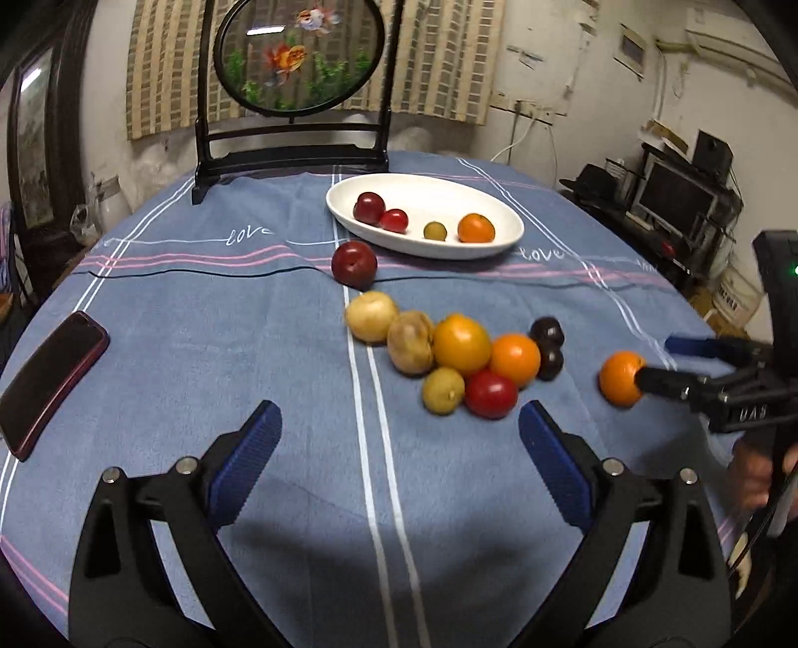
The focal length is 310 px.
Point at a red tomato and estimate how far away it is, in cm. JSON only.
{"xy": [492, 395], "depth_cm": 17.2}
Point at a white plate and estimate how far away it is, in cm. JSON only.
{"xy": [428, 199], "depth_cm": 44.9}
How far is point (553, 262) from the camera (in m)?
0.351
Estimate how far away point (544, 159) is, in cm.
119.8
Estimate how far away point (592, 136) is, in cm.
111.8
